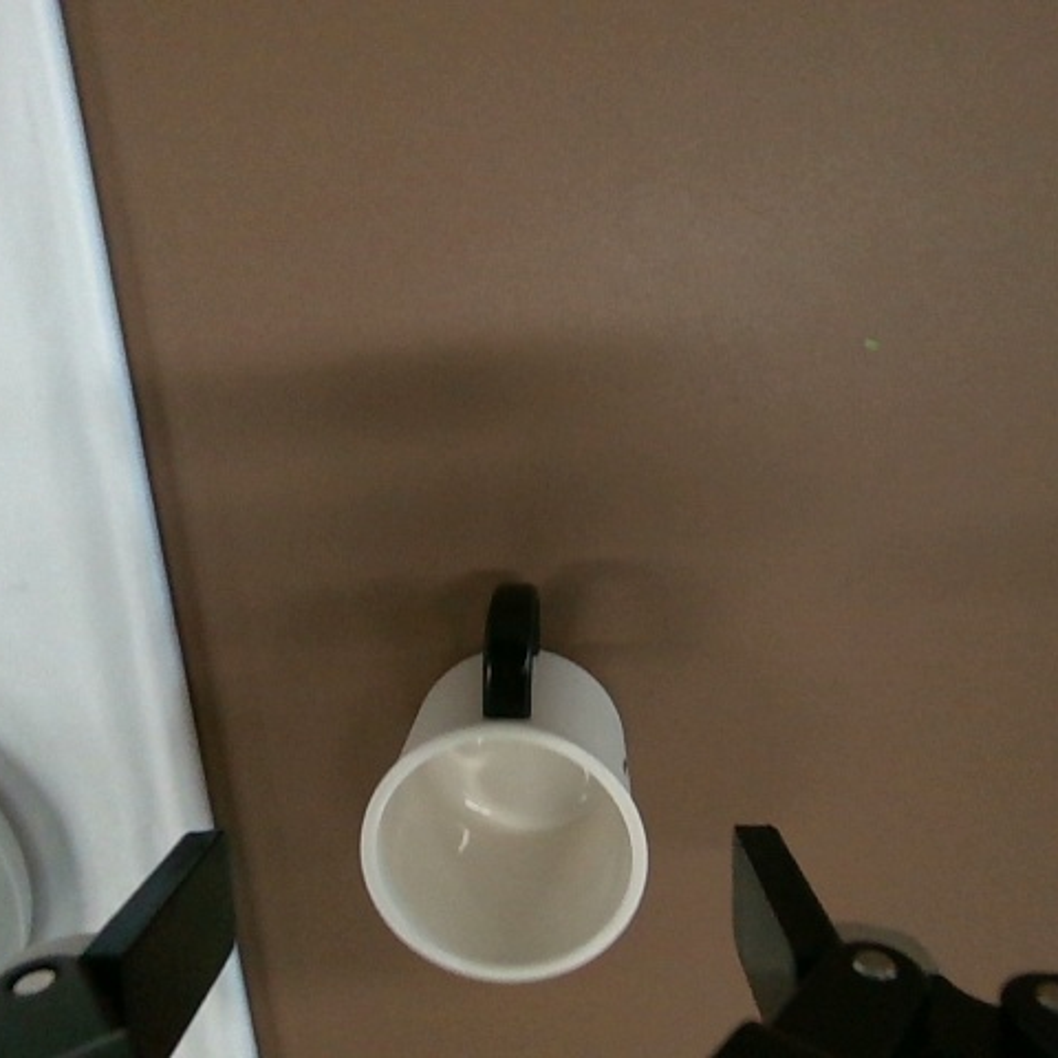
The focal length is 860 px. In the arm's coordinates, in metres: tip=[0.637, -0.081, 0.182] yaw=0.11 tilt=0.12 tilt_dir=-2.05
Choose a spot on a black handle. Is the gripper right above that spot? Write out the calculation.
Black handle: at (512, 627)
Going straight down, the gripper lands at: (532, 609)
Offset right in the image ≈ -0.006 m
Offset up in the image ≈ -0.003 m
Image right, in the arm's axes = (cos(yaw), sin(yaw)) = (cos(0.11), sin(0.11)) = (0.994, 0.110)
Image up, in the arm's axes = (-sin(yaw), cos(yaw)) = (-0.110, 0.994)
Move = offset right * image right + offset up * image up = -0.006 * (0.994, 0.110) + (-0.003) * (-0.110, 0.994) = (-0.006, -0.004) m
New position = tip + move = (0.637, -0.081) + (-0.006, -0.004) = (0.631, -0.085) m
Length of the move = sqrt((-0.006)^2 + (-0.004)^2) = 0.007 m
Lined up (within 0.02 m)? 0.007 < 0.02, so yes
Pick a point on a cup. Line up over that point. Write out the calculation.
Cup: at (501, 827)
Going straight down, the gripper lands at: (532, 609)
Offset right in the image ≈ -0.017 m
Offset up in the image ≈ -0.108 m
Image right, in the arm's axes = (cos(yaw), sin(yaw)) = (cos(0.11), sin(0.11)) = (0.994, 0.110)
Image up, in the arm's axes = (-sin(yaw), cos(yaw)) = (-0.110, 0.994)
Move = offset right * image right + offset up * image up = -0.017 * (0.994, 0.110) + (-0.108) * (-0.110, 0.994) = (-0.005, -0.109) m
New position = tip + move = (0.637, -0.081) + (-0.005, -0.109) = (0.632, -0.190) m
Length of the move = sqrt((-0.005)^2 + (-0.109)^2) = 0.109 m
Lined up already (within 0.02 m)? 0.109 >= 0.02, so no
